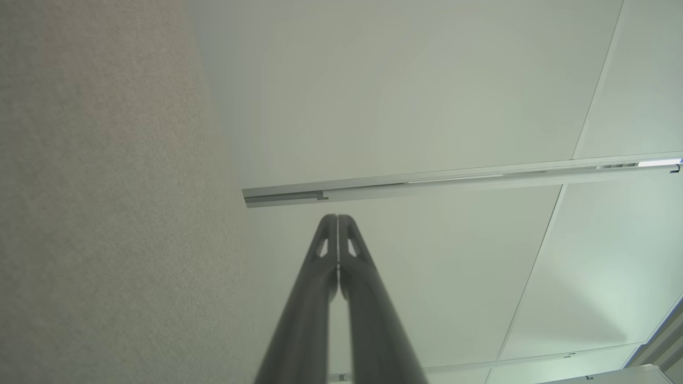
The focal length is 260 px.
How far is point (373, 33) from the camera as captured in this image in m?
0.615

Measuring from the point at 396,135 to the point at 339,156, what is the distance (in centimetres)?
16.7

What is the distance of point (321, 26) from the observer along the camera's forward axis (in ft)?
1.982

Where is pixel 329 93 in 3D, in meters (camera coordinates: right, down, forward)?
(-0.030, -0.246, 0.671)

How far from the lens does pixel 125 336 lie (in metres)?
0.171

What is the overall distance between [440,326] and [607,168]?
832 mm

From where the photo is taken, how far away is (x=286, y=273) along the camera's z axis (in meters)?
0.932

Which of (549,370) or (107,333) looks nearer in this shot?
(107,333)

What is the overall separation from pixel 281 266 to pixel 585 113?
1032 mm

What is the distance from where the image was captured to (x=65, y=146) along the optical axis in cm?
14.8

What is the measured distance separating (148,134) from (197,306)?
17.0cm

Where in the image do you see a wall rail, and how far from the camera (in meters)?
(427, 180), 0.800 meters

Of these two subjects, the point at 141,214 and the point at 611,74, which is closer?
the point at 141,214

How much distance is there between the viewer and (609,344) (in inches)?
49.29

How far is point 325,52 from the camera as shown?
62.8cm

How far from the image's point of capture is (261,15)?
1.929 feet

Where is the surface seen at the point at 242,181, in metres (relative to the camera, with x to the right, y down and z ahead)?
(-0.289, -0.029, 0.769)

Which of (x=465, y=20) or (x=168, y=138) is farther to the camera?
(x=465, y=20)
